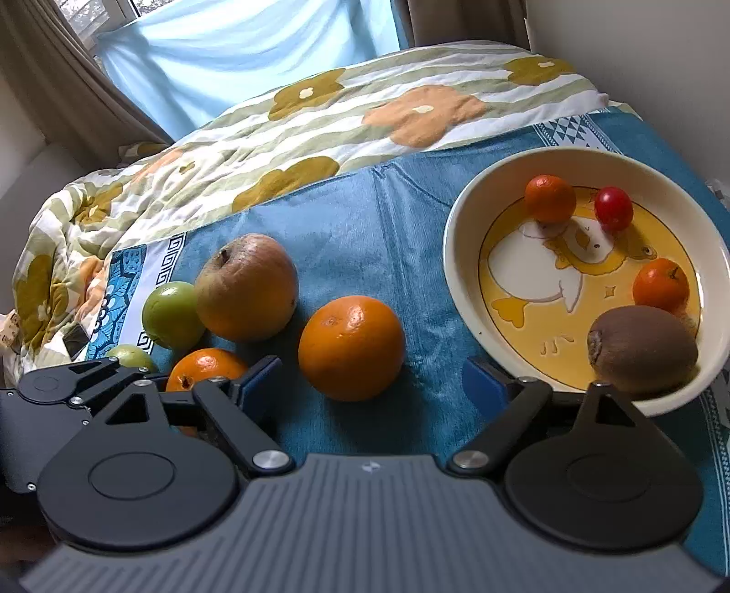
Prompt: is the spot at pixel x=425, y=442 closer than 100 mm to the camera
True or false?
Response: false

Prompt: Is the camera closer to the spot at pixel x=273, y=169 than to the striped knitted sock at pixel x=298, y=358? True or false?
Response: not in view

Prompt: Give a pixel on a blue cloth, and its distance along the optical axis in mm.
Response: x=365, y=237, 265 mm

